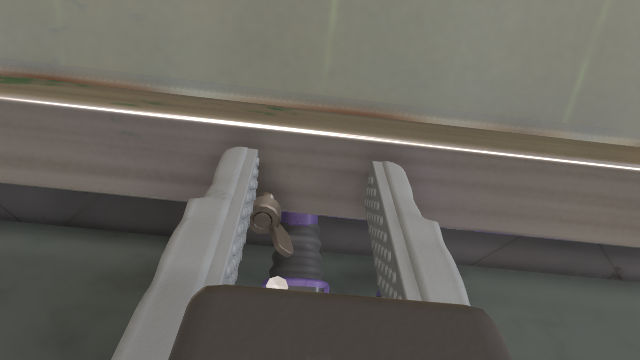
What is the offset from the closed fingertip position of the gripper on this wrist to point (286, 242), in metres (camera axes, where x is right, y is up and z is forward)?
(-0.009, -0.023, 0.004)

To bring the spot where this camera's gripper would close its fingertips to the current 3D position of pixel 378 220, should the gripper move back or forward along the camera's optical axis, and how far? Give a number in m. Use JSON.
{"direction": "back", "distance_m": 0.031}

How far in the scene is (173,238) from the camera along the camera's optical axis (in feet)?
0.366

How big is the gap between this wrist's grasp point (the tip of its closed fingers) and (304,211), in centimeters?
2.5

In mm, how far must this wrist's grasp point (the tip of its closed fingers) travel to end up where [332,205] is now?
24

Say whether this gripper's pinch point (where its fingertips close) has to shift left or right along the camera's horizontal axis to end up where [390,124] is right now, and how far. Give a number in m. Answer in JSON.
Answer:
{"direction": "right", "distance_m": 0.029}

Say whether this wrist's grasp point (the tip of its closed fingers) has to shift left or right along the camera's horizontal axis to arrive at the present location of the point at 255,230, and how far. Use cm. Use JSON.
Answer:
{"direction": "left", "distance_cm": 2.0}

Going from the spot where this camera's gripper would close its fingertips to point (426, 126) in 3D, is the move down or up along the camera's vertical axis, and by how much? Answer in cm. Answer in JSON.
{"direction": "up", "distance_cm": 2.0}

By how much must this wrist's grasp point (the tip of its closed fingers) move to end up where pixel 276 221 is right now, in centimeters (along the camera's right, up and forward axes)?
(-1.3, -1.6, 0.5)

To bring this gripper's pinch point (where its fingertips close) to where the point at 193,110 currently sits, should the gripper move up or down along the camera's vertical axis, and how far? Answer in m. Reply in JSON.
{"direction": "up", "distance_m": 0.024}

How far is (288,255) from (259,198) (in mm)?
23

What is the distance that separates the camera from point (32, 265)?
1188 millimetres

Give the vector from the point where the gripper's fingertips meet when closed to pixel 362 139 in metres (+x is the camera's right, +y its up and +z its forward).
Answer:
(0.018, 0.013, 0.009)

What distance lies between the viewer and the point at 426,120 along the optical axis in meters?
0.198

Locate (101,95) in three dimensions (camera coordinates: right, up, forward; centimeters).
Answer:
(-7.9, 3.1, 18.0)

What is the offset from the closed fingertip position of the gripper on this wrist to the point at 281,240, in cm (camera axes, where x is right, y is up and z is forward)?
(-1.1, -2.2, 0.2)

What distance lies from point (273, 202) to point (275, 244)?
0.050 feet

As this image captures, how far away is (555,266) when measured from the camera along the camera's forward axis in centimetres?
141.7

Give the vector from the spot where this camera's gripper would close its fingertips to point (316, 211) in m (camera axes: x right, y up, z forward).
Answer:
(0.001, -0.013, 0.021)
